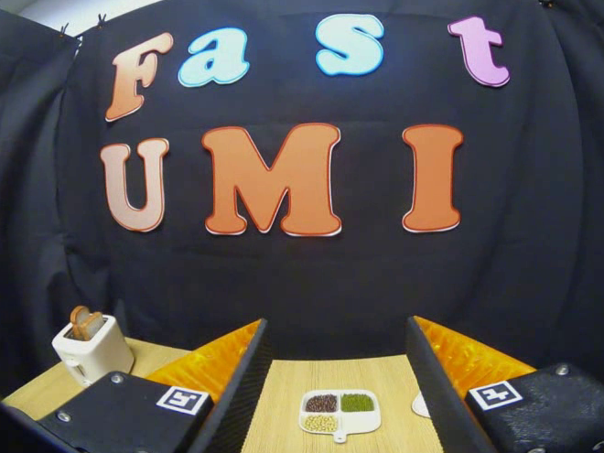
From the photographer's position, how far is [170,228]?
0.803 m

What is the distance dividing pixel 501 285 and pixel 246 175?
77.7 cm

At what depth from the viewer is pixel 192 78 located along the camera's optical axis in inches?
27.75

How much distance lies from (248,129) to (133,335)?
37.79 inches

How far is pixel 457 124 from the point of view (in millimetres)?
628

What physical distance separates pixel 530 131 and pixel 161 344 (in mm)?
1411

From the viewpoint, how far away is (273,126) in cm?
69.7

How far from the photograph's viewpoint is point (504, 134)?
2.013ft

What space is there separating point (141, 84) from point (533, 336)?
5.099ft

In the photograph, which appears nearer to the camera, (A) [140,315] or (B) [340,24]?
(B) [340,24]

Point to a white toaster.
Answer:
(92, 349)

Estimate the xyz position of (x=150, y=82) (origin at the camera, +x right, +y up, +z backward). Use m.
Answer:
(-0.479, 0.479, -0.728)

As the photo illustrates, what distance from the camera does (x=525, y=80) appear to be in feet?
1.849

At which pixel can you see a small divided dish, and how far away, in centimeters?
[339,413], 47.2 centimeters

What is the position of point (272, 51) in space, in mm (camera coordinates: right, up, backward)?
(-93, 517, -656)

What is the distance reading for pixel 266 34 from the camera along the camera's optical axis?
0.647 m

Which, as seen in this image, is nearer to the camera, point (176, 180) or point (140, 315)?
point (176, 180)

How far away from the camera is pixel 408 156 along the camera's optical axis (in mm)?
664

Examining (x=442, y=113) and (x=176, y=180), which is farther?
(x=176, y=180)
